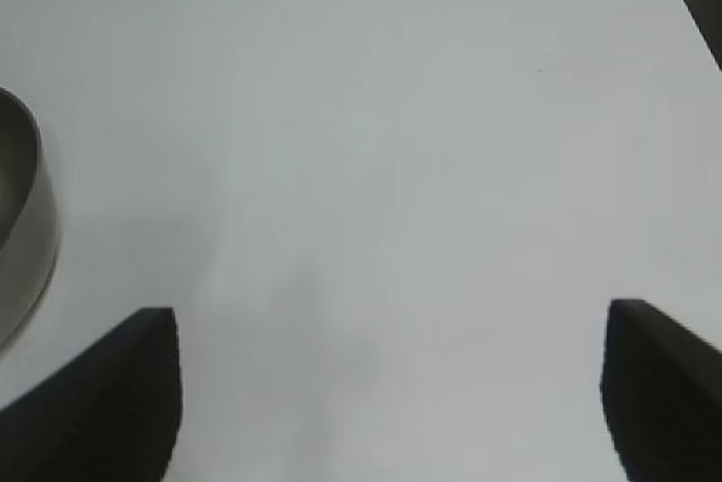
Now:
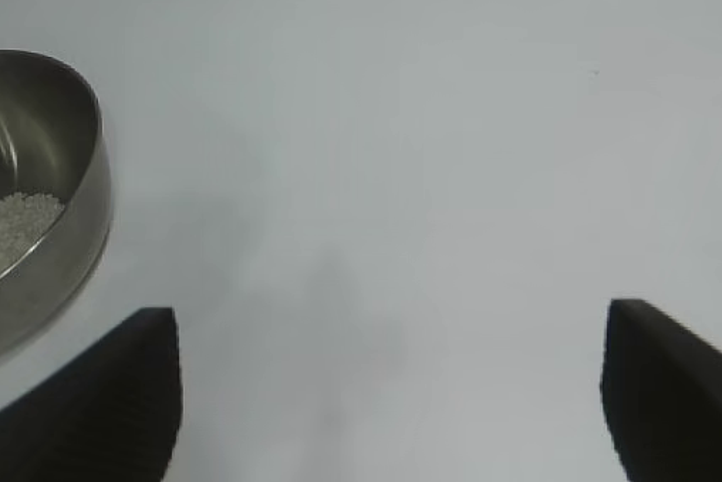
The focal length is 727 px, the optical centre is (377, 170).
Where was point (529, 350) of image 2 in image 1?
[494, 347]
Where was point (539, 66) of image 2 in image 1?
[486, 65]
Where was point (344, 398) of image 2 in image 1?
[311, 410]
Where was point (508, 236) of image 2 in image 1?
[466, 235]
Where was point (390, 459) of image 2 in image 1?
[361, 468]
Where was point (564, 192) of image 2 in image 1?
[519, 188]
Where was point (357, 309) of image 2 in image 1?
[319, 318]
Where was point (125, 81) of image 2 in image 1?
[66, 102]
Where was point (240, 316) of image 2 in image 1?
[200, 334]
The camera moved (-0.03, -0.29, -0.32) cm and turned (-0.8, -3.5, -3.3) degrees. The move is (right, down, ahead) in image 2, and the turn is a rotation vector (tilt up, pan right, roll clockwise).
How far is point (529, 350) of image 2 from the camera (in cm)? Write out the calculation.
In image 1: (494, 347)
Lens distortion: small
Corrected for the turn = (494, 347) rotated by (0.8, 3.5, 3.3) degrees = (529, 346)
Disparity in y = 346 - 350 = -4 px, too small to triangulate
Estimated depth ≈ 36.3 cm
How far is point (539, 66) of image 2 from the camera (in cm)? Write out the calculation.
In image 1: (486, 65)
Lens distortion: small
Corrected for the turn = (486, 65) rotated by (0.8, 3.5, 3.3) degrees = (538, 61)
Disparity in y = 61 - 66 = -5 px, too small to triangulate
Estimated depth ≈ 51.9 cm
